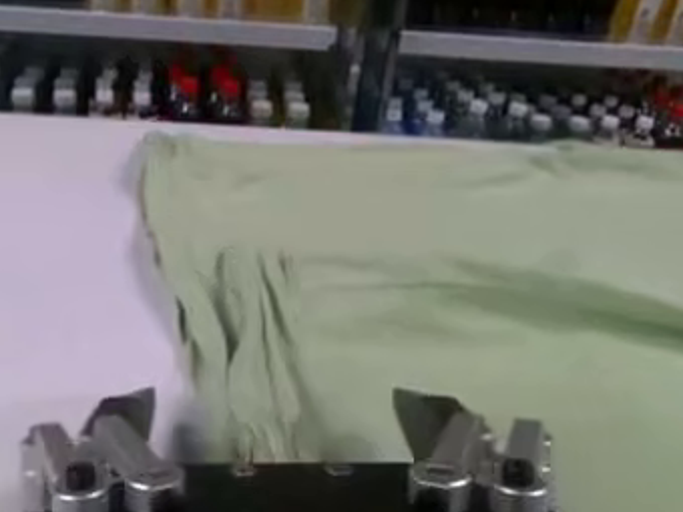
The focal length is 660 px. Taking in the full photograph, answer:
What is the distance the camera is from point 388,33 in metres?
1.13

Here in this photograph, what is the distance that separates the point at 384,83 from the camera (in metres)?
1.16

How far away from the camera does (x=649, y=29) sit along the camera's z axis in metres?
1.34

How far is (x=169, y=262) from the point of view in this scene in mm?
321

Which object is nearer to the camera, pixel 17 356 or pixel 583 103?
pixel 17 356

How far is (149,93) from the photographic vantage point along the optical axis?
118.4 centimetres

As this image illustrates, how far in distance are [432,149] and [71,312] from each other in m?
0.31

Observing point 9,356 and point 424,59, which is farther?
point 424,59

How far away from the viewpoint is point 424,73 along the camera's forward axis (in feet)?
4.86

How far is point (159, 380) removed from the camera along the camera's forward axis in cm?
25.4

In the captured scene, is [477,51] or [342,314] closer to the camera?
[342,314]

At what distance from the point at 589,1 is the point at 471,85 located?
0.27 meters

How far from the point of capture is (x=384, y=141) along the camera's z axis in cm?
51.3

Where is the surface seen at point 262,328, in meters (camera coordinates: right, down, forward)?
(-0.036, 0.032, 0.293)

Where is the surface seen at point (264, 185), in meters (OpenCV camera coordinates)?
(-0.050, -0.044, 0.414)

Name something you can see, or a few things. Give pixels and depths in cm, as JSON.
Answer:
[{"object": "shirt", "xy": [539, 306], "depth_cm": 35.8}]

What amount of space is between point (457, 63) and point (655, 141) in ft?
1.41

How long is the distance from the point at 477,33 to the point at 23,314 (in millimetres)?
1127
